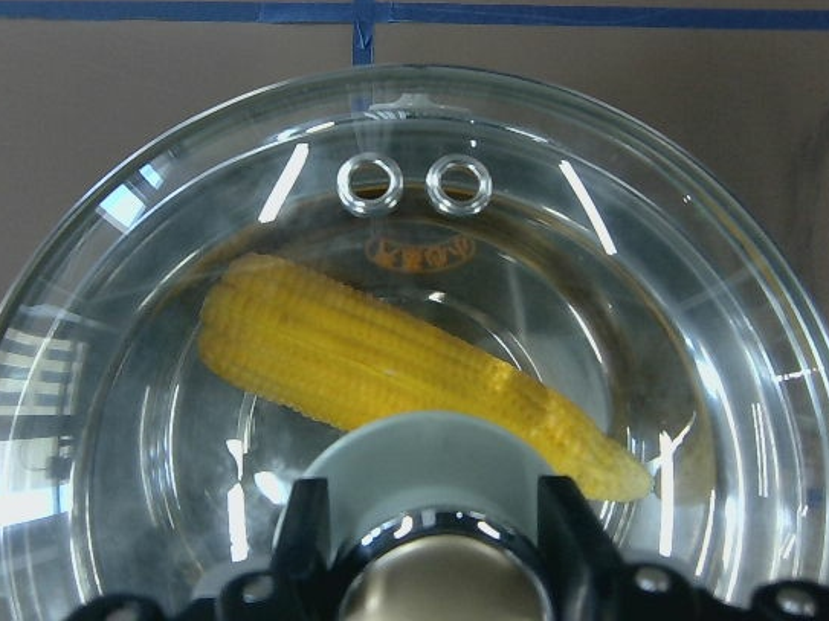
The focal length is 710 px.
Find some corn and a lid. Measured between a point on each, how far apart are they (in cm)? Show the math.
Corn: at (289, 334), depth ≈ 24.7 cm
Lid: at (503, 208), depth ≈ 22.8 cm
Offset across the image ≈ 8.4 cm
Depth offset = 24.7 − 22.8 = 1.9 cm
Distance = √(offset across the image² + depth offset²) = √(8.4² + 1.9²) = 8.6 cm
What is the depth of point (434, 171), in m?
0.221
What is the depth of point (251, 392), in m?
0.262
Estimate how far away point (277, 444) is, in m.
0.272
